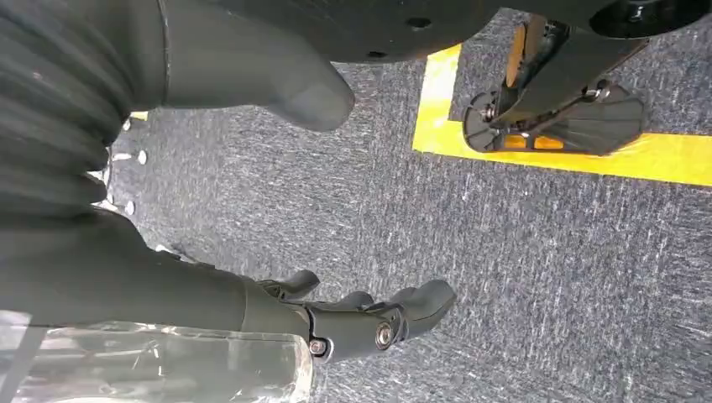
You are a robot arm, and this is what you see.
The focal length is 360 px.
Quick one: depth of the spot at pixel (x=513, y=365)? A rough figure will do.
60 cm
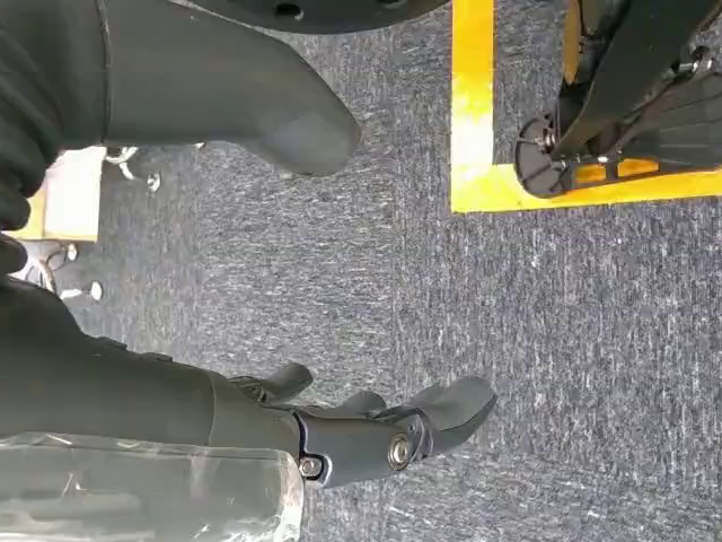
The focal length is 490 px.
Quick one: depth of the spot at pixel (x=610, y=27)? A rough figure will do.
28 cm
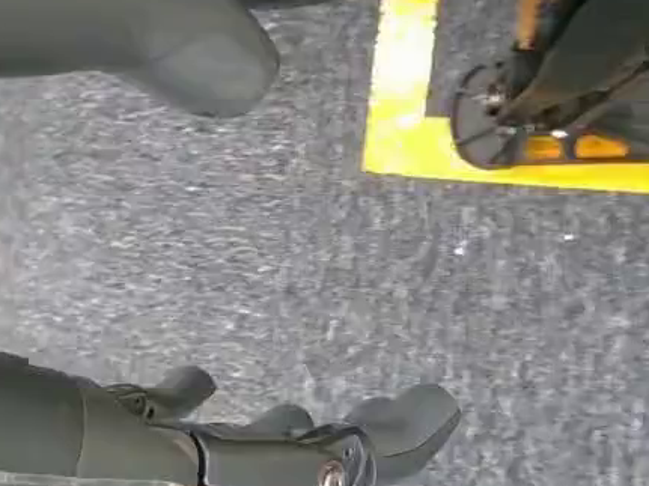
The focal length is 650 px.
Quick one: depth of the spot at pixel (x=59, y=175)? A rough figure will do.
99 cm
